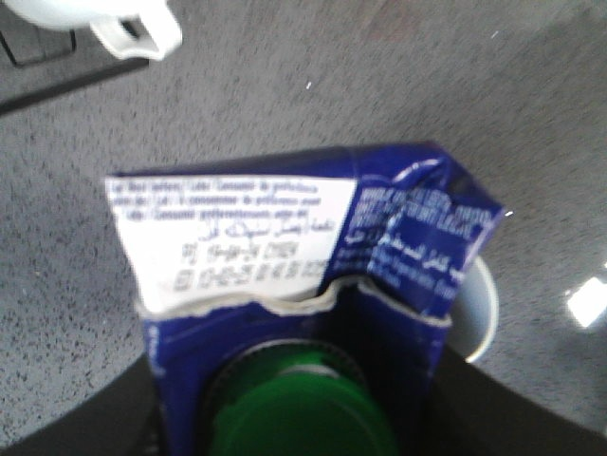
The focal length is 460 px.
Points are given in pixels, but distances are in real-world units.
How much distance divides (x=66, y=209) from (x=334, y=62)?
10.50 inches

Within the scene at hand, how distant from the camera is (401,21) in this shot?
488mm

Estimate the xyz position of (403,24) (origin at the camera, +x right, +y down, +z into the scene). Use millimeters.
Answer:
(103, -190, 487)

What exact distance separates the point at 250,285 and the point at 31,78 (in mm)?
355

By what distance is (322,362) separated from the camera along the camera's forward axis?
79 millimetres

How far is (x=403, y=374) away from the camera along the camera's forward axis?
0.266ft

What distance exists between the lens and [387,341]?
0.270 feet

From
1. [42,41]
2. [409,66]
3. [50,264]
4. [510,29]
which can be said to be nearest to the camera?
[50,264]

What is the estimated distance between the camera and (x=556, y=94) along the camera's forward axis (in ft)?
1.685

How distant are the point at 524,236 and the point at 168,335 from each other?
1.425 feet

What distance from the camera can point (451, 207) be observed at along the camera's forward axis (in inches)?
2.84

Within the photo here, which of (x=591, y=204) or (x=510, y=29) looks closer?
(x=591, y=204)

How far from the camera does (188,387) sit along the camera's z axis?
0.251 feet

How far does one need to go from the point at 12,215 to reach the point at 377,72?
1.090 feet

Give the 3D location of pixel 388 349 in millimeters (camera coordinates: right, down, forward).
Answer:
(15, 25, 82)

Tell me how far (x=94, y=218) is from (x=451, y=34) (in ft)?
1.309

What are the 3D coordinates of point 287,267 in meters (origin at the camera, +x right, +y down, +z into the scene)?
(-0.003, 0.010, 0.076)

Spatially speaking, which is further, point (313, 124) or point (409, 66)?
point (409, 66)

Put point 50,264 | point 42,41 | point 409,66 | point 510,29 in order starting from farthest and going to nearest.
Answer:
1. point 510,29
2. point 409,66
3. point 42,41
4. point 50,264

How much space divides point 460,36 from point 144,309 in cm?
51.4

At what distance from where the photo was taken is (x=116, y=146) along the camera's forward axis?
0.359 m

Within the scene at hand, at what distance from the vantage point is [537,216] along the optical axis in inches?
17.78
